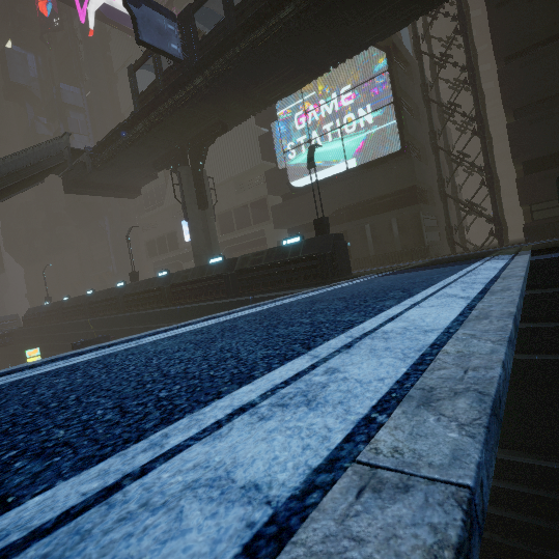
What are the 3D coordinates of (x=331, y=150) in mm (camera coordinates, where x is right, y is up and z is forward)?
(3790, 9333, 23862)

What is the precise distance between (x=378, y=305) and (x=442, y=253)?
22004 mm

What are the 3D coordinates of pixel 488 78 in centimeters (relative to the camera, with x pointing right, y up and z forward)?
(3462, 3322, 5342)

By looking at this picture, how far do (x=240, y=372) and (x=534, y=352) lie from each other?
1074 centimetres

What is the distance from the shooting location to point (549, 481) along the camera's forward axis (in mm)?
9489

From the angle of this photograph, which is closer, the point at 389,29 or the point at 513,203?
the point at 389,29

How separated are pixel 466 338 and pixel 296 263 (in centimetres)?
1337

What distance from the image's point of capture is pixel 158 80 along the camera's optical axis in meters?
19.4

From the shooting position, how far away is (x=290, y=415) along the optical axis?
1264 mm

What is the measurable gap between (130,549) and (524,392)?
12209mm

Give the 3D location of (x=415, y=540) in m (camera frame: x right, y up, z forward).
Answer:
(0.24, -0.47, 0.59)

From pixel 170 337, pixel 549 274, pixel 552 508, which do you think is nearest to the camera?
pixel 170 337

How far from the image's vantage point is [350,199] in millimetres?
23711

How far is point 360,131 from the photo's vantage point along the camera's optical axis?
880 inches

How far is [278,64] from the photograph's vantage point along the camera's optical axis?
54.7 feet

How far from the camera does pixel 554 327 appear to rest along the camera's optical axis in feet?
29.5

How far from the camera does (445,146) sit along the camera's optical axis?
23.6 metres

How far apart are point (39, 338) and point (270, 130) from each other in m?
31.5

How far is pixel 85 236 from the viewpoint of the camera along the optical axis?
6064 cm

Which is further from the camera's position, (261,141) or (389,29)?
(261,141)

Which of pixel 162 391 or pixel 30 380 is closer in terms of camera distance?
pixel 162 391

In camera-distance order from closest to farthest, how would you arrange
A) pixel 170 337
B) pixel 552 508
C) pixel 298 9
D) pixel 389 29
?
pixel 170 337, pixel 552 508, pixel 298 9, pixel 389 29

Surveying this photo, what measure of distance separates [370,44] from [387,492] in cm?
2022
